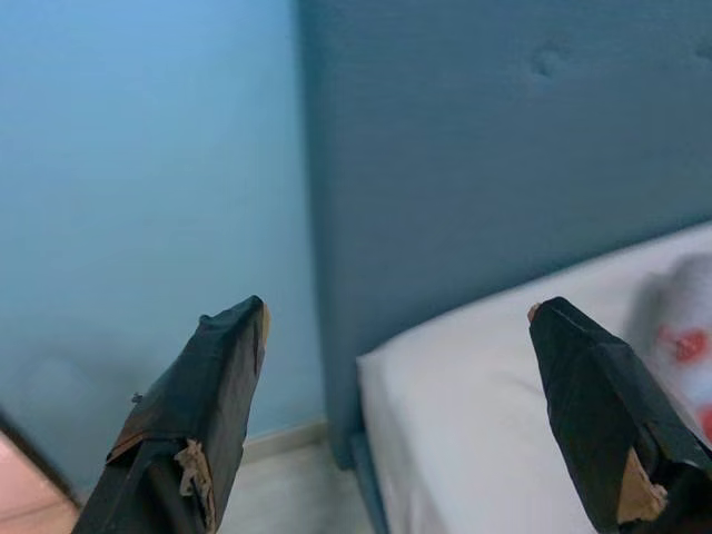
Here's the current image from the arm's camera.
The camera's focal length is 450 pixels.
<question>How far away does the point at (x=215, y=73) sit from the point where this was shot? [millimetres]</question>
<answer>roughly 403 millimeters</answer>
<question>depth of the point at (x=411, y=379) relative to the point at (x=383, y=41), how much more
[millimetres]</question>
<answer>roughly 144 millimeters</answer>
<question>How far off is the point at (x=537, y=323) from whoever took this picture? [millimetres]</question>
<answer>roughly 105 millimeters</answer>
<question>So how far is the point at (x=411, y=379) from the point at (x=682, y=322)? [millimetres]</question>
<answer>roughly 271 millimeters</answer>
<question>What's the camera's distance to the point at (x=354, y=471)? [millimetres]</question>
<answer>roughly 822 millimeters</answer>
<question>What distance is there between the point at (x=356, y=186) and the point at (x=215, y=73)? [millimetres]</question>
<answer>roughly 161 millimeters</answer>
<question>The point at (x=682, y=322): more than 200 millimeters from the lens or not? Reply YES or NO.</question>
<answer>YES</answer>
